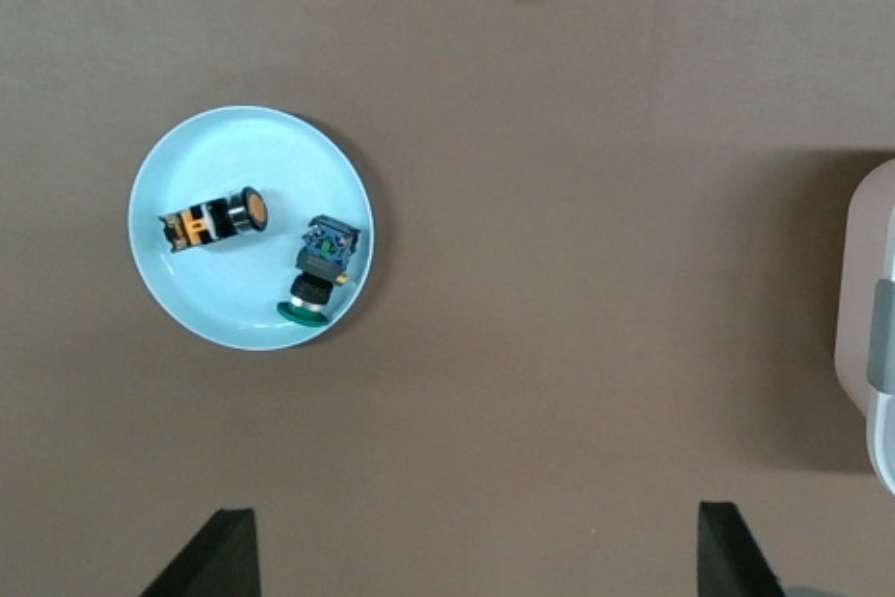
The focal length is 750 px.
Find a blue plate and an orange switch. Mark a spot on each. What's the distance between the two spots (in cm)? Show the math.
Blue plate: at (199, 305), depth: about 57.7 cm
Orange switch: at (214, 216), depth: about 53.4 cm
Gap in the image plane: about 7.4 cm
Depth gap = 57.7 - 53.4 = 4.3 cm
Total distance = sqrt(gap in the image plane^2 + depth gap^2) = sqrt(7.4^2 + 4.3^2) = 8.6 cm
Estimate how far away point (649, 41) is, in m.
0.55
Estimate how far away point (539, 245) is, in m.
0.57
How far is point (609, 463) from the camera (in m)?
0.60
